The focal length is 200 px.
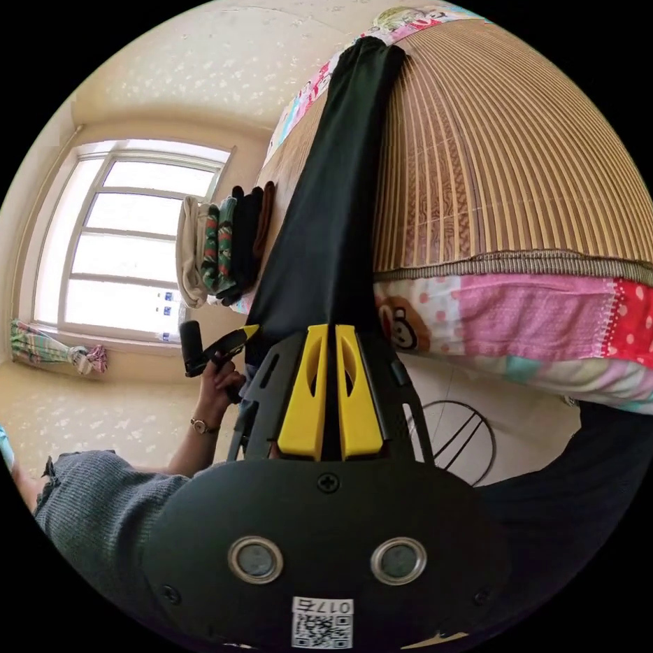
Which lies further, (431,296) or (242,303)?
(242,303)

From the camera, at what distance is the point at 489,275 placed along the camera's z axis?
102mm

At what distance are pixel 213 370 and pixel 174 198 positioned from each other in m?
1.95

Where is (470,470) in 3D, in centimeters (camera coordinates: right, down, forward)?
(52.4, 51.9, 47.6)

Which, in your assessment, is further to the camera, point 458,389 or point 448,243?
point 458,389

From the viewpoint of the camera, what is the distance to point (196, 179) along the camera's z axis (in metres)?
1.34

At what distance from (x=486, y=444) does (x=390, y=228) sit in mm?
749

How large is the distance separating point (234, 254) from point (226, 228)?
87 millimetres

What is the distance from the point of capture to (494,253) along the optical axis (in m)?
0.10

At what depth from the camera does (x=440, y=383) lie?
65.0cm

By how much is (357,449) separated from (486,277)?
0.13 metres

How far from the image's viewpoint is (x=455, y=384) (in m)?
0.60

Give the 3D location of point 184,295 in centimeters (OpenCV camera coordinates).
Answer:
(-43.7, -9.9, 51.4)

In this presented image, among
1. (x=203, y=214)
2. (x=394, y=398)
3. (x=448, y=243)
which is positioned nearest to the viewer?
(x=394, y=398)

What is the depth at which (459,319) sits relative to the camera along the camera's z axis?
0.428ft

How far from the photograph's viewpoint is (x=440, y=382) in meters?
0.65

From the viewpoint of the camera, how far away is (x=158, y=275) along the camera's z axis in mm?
1289

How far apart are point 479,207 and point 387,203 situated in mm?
108

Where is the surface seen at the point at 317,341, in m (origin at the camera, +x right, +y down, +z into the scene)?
(-0.005, 0.008, 0.105)

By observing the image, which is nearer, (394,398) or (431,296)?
(394,398)

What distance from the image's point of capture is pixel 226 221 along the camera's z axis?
1.695 ft

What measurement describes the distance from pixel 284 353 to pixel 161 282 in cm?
186.7

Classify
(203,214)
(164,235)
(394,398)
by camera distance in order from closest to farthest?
1. (394,398)
2. (203,214)
3. (164,235)
